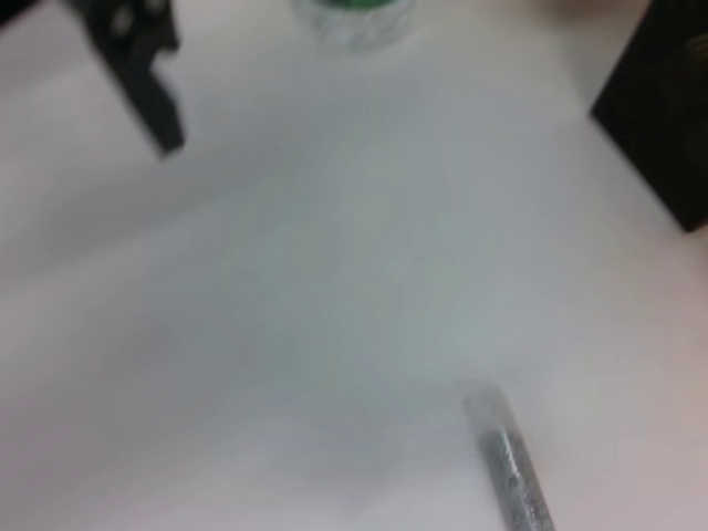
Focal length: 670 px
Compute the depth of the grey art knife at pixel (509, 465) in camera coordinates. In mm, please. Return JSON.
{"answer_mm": 250}
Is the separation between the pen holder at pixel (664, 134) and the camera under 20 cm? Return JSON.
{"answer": false}
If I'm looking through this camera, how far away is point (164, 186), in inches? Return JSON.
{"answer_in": 11.5}
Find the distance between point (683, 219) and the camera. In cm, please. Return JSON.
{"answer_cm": 28.5}
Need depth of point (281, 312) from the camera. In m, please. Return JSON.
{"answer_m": 0.271}
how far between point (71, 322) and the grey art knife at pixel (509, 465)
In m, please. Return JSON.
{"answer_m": 0.178}
